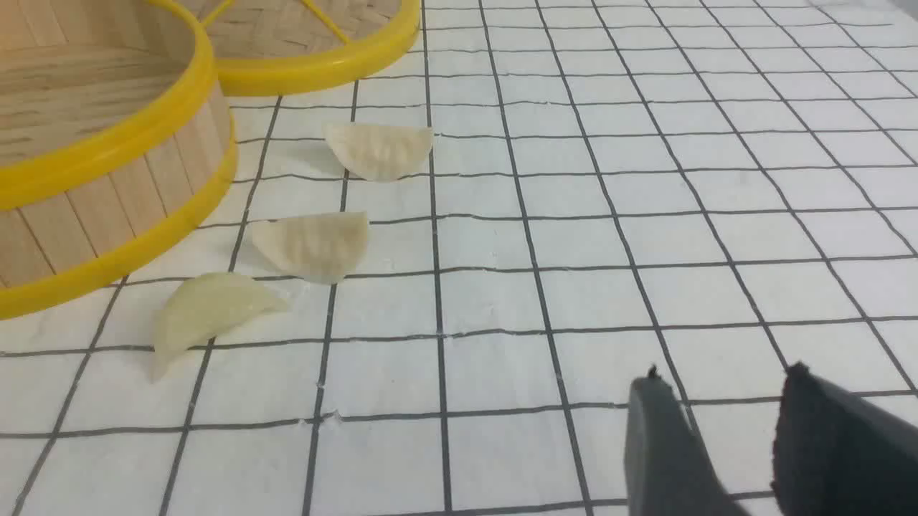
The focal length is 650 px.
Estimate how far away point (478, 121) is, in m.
0.416
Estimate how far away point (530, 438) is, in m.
0.246
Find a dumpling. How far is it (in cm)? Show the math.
Position in the image: (381, 151)
Edge pixels: (332, 150), (426, 156)
Size in the image = √((426 - 332)² + (156 - 150)²) = 94 px
True size ≈ 5.2 cm
Distance from the camera = focal length × true size / size in the image = 650 × 5.2 / 94 = 36.0 cm
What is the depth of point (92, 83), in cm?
38.2
